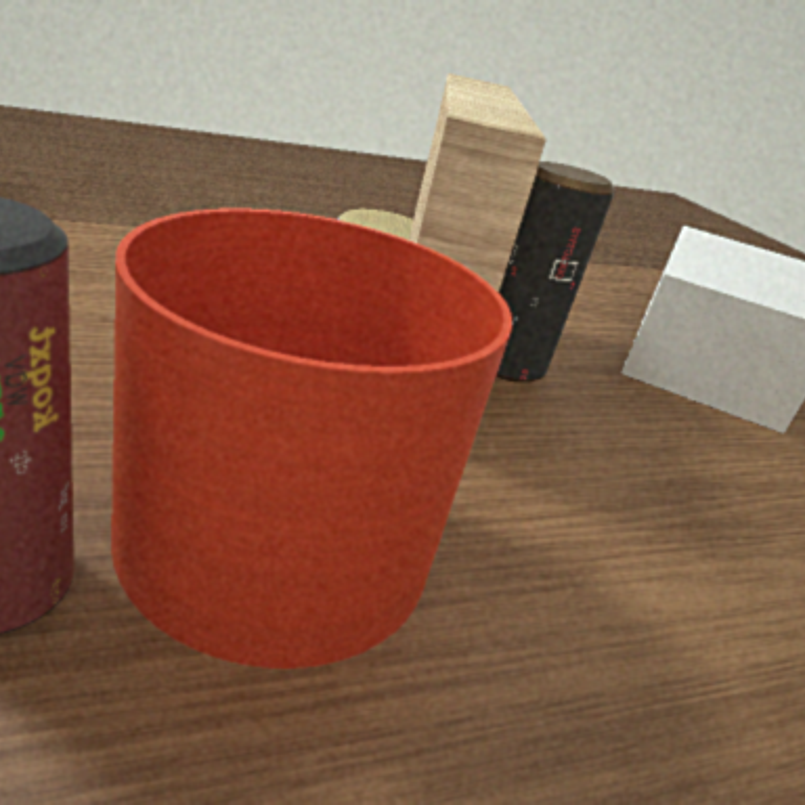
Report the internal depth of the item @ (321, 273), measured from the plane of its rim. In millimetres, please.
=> 117
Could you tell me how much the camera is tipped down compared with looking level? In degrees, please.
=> 29
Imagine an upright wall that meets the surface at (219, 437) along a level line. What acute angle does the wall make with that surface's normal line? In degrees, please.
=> 90
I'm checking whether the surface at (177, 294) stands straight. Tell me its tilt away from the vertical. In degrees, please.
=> 0
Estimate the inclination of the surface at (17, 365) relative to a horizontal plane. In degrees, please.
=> 90
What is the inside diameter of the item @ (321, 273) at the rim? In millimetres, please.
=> 127
